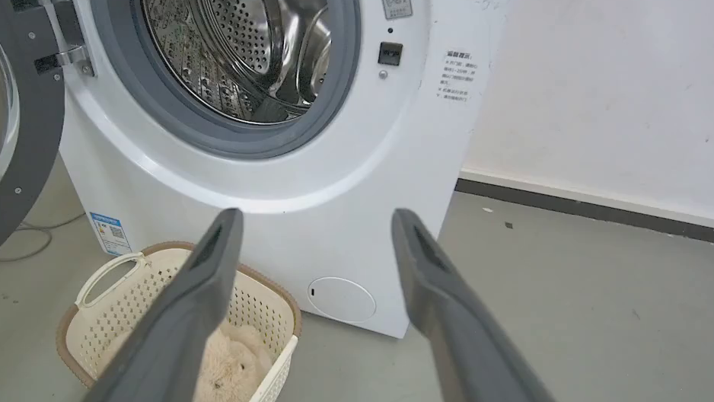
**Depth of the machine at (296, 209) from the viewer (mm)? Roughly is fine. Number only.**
519

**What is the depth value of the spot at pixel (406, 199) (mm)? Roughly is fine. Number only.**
468

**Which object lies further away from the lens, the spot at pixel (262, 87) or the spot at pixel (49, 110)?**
spot at pixel (262, 87)

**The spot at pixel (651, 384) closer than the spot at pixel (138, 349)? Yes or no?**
no

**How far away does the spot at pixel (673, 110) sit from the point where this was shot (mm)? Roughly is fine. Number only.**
824

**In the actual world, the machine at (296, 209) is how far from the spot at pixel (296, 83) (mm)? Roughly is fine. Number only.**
416

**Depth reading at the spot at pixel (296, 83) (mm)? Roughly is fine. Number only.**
827

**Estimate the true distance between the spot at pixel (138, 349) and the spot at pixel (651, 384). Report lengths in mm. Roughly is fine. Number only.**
854

